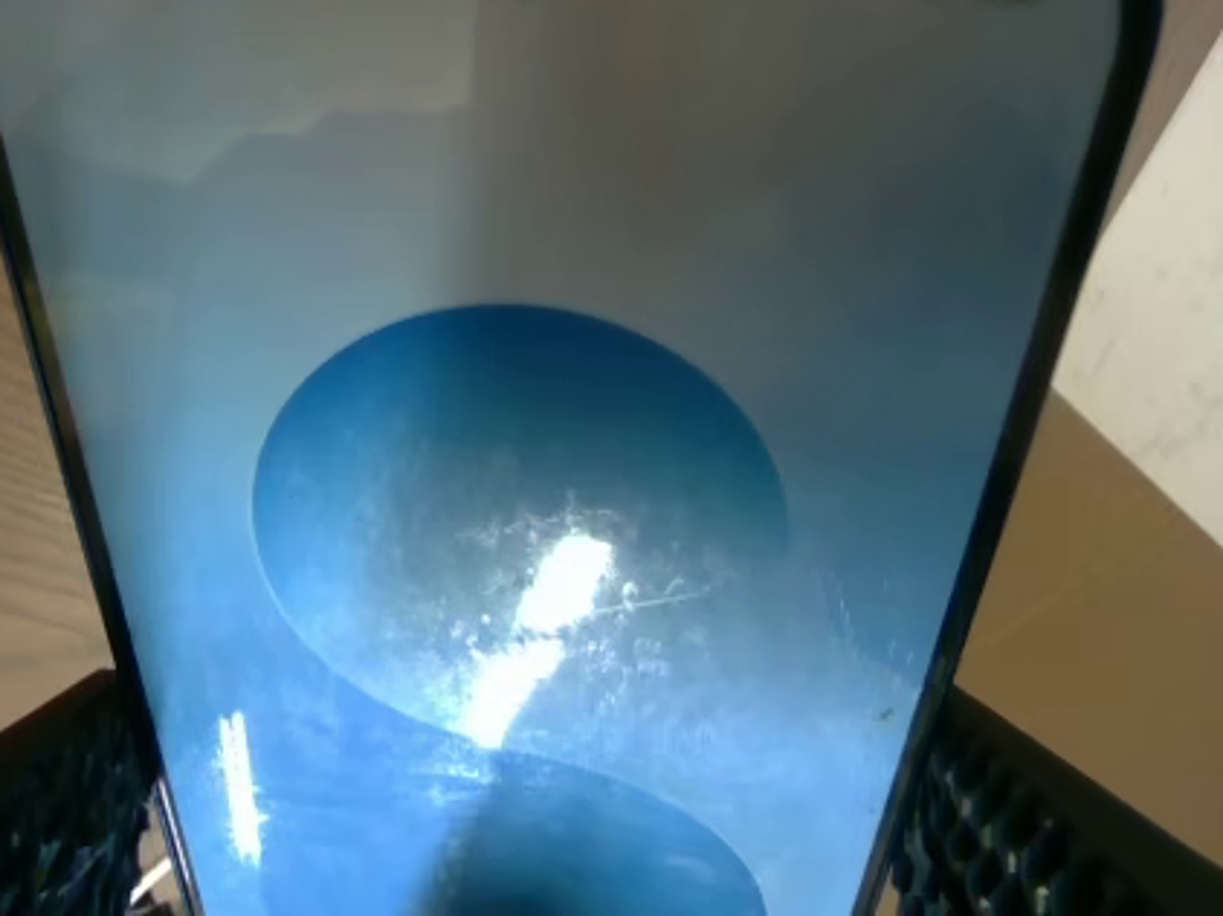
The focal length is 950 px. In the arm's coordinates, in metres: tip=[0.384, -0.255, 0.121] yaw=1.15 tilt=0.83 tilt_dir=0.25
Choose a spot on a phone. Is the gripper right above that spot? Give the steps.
Phone: at (546, 189)
Spot straight below the gripper: (521, 728)
Error right in the image ≈ 0.019 m
Error up in the image ≈ 0.046 m
Image right, in the arm's axes = (cos(yaw), sin(yaw)) = (cos(1.15), sin(1.15)) = (0.408, 0.913)
Image up, in the arm's axes = (-sin(yaw), cos(yaw)) = (-0.913, 0.408)
Move = error right × image right + error up × image up = 0.019 × (0.408, 0.913) + 0.046 × (-0.913, 0.408) = (-0.034, 0.036) m
Goal = tip + move = (0.384, -0.255) + (-0.034, 0.036) = (0.350, -0.219) m
Length of the move = √((-0.034)² + 0.036²) = 0.050 m
Lined up (within 0.02 m)? 0.050 ≥ 0.02, so no
